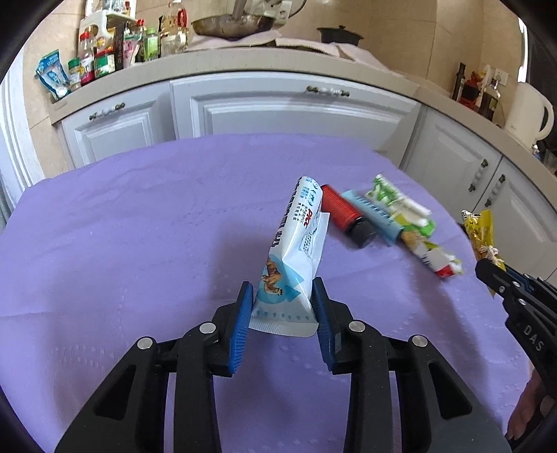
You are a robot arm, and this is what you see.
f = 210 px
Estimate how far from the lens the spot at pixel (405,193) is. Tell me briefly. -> The camera sees the spot at pixel (405,193) at a depth of 25.4 centimetres.
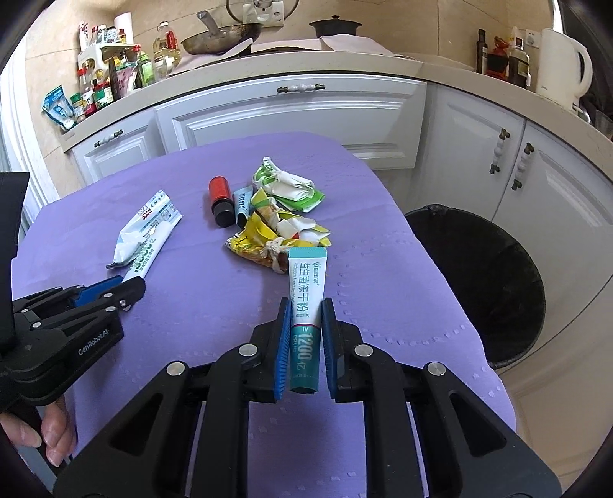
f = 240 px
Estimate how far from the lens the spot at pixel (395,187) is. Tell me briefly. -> The camera sees the spot at pixel (395,187) at a depth of 82.0 centimetres.
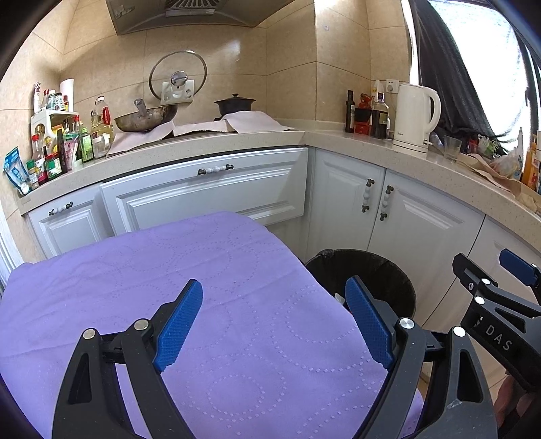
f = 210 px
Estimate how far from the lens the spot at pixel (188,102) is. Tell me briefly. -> The camera sees the spot at pixel (188,102) at a depth of 96.0 centimetres.
